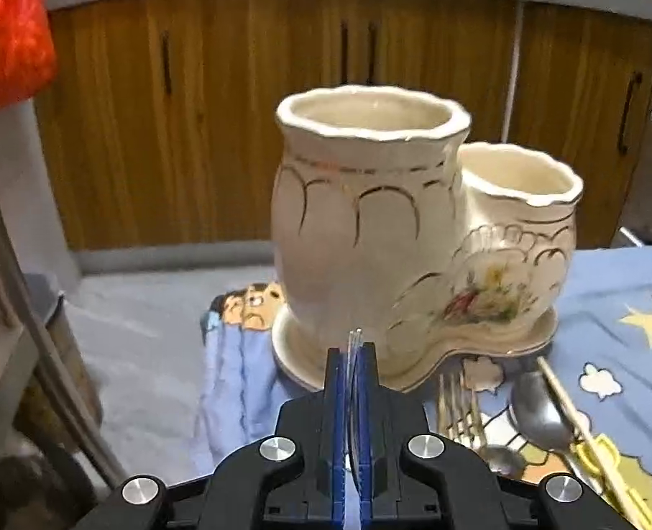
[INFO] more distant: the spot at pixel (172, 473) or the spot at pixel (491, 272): spot at pixel (172, 473)
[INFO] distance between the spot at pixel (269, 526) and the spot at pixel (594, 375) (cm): 25.9
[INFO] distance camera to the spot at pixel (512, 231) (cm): 20.2
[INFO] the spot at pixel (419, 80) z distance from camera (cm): 96.5
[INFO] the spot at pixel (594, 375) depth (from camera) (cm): 24.6
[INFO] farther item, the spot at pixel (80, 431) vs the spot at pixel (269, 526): spot at pixel (80, 431)
